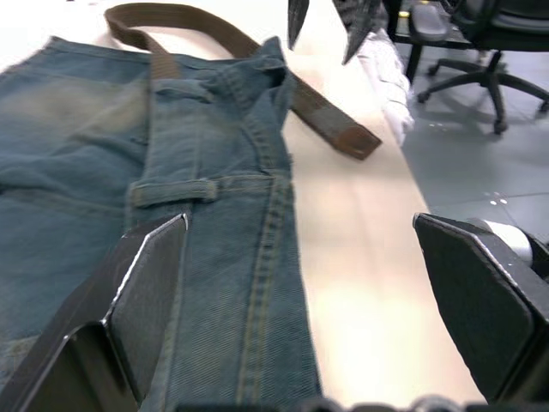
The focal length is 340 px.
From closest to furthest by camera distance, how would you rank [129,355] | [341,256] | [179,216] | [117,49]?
[129,355] → [179,216] → [341,256] → [117,49]

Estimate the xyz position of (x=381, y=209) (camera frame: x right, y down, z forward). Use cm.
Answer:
(7.6, 0.5, 24.3)

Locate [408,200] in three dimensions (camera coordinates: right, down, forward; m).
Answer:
(0.098, -0.002, 0.249)

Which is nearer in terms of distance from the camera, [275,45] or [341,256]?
[341,256]

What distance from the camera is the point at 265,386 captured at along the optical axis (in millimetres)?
157

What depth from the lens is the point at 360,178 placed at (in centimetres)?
26.5

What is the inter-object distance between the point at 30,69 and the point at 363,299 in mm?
427

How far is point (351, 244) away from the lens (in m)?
0.223

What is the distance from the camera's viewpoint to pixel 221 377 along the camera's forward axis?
0.159 metres

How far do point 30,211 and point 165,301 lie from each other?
0.692ft

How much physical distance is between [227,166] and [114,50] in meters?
0.283

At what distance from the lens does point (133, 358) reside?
6.4 cm

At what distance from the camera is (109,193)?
245mm

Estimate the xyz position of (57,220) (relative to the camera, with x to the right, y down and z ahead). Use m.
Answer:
(-0.148, 0.012, 0.230)

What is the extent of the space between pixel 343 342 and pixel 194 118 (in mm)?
214

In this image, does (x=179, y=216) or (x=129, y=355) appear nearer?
(x=129, y=355)

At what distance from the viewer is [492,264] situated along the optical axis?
6.8 centimetres

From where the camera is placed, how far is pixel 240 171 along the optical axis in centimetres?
24.7

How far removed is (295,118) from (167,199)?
0.155m

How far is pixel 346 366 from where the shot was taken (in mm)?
172

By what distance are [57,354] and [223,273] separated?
144 millimetres

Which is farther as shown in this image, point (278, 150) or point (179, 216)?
point (278, 150)

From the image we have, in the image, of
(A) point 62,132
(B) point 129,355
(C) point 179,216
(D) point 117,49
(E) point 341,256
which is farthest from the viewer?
(D) point 117,49
